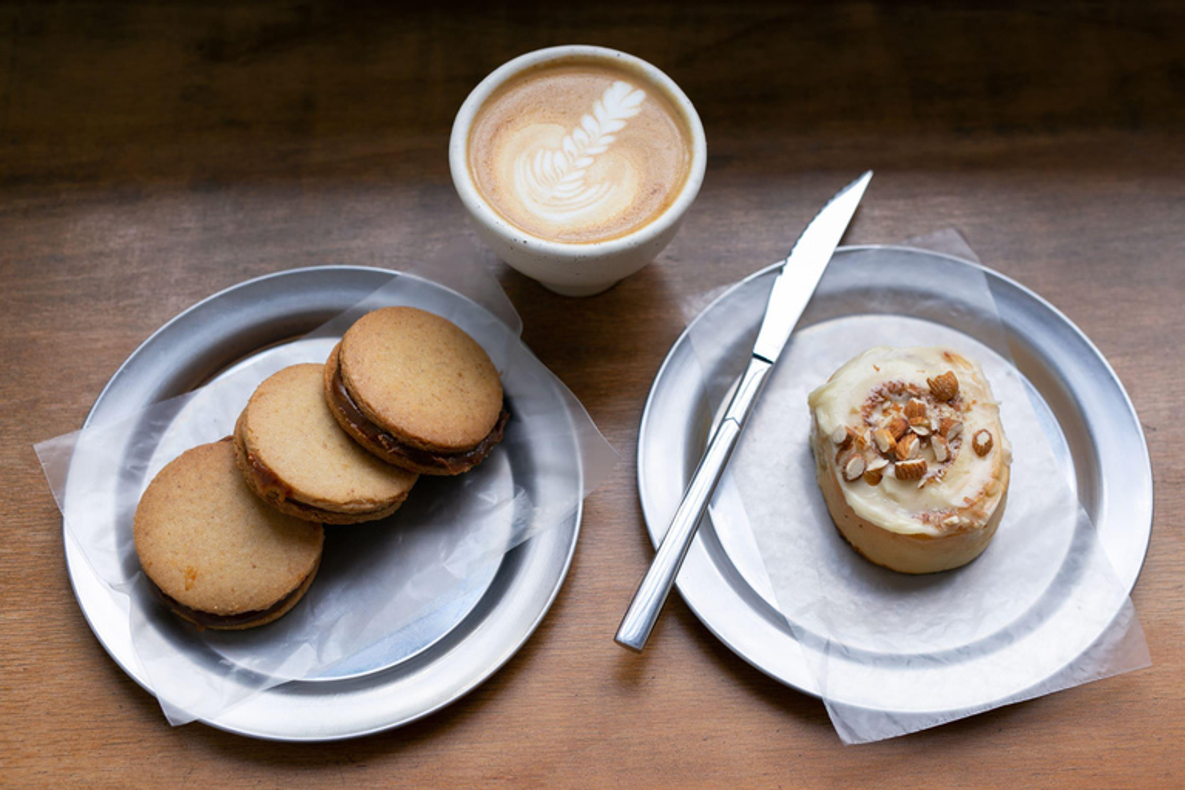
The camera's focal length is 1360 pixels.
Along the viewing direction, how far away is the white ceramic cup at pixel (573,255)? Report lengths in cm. 53.0cm
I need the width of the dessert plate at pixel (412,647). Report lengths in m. 0.194m
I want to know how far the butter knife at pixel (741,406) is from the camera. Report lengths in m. 0.562m
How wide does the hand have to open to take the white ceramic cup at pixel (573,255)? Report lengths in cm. 9.7cm
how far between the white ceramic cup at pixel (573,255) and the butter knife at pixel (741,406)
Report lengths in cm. 9.7cm
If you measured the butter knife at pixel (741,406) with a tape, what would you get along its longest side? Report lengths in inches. 8.8in
